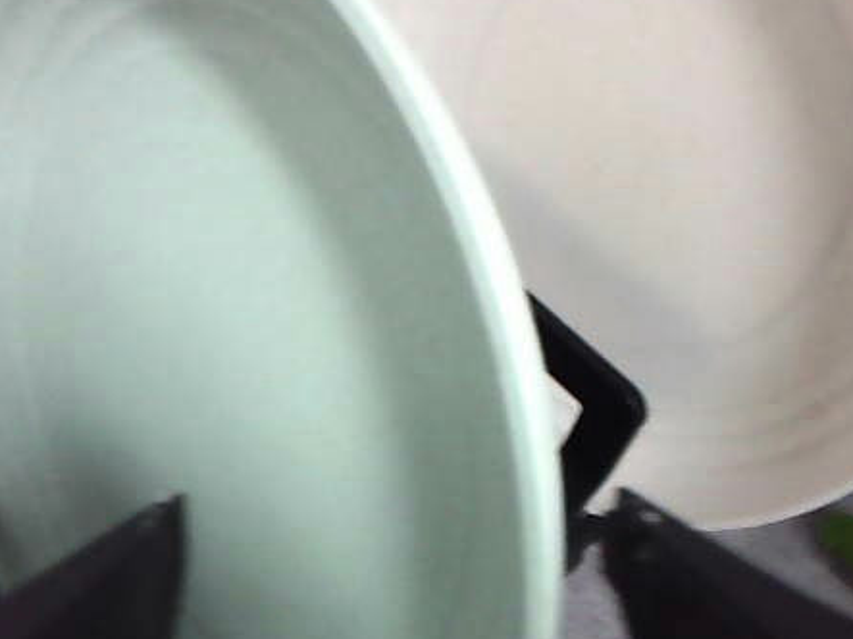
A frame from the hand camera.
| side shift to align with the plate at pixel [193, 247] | 4.2 centimetres to the left |
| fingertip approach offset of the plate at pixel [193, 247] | 6.0 centimetres |
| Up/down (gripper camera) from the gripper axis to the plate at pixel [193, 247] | Up |
